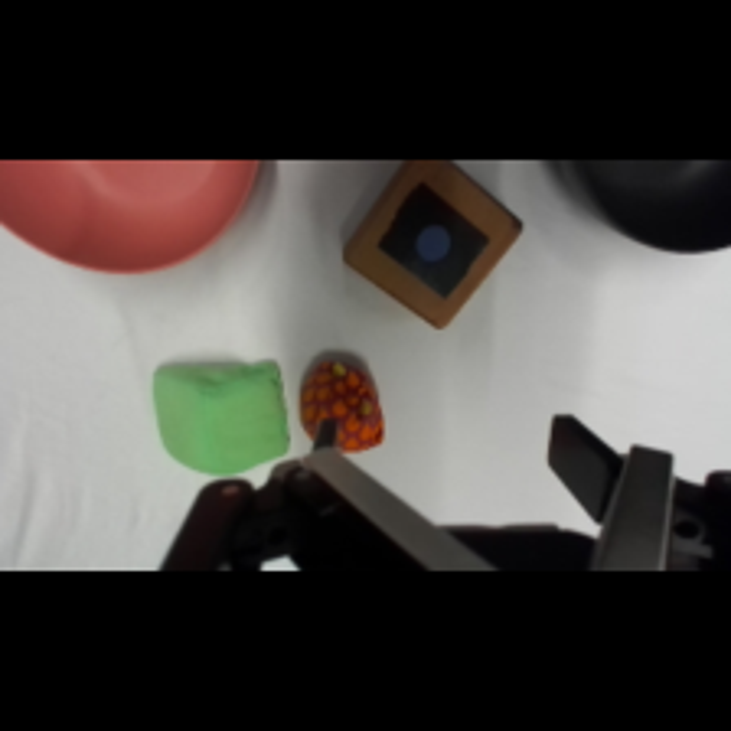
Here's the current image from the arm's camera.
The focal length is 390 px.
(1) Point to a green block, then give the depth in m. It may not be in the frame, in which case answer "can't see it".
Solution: <223, 416>, 0.29 m
